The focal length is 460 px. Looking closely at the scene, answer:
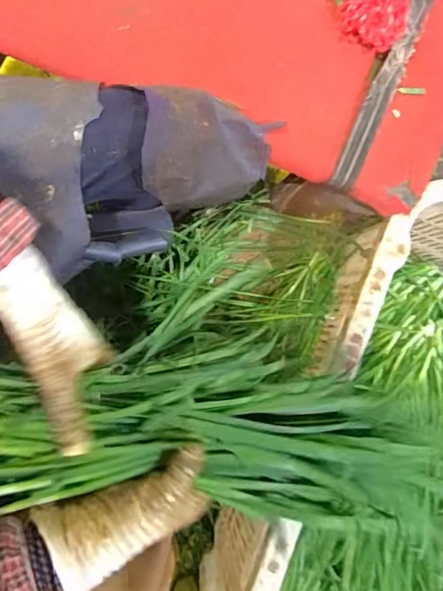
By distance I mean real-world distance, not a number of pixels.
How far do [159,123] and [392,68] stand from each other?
28.8 cm

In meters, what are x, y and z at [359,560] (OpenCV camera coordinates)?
(0.181, 0.356, 0.797)

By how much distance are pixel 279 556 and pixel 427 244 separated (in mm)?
459

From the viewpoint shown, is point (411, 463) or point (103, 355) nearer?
point (103, 355)

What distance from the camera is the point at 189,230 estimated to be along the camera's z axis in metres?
0.62

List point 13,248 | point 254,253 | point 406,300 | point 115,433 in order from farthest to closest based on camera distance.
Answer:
point 406,300
point 254,253
point 115,433
point 13,248

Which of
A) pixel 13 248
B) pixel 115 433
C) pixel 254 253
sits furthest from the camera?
pixel 254 253

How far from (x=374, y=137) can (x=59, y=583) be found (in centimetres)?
48.7

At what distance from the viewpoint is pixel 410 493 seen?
2.659 ft

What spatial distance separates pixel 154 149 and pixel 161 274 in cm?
25.7

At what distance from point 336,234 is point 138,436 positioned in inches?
16.57

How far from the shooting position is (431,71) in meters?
0.52

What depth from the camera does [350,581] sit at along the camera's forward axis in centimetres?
79.4

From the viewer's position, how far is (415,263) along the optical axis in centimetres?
76.6

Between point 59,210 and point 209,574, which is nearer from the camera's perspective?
point 59,210

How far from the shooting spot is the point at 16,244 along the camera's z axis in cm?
31.9

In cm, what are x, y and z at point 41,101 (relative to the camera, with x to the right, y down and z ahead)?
(-16.3, -17.7, 36.9)

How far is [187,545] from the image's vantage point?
853mm

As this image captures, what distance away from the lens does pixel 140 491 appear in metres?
0.38

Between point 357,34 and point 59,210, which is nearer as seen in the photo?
point 59,210

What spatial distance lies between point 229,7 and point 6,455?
50.7 centimetres

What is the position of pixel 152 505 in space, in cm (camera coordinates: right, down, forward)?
(-5.6, 14.6, 37.3)

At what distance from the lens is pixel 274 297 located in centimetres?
64.9
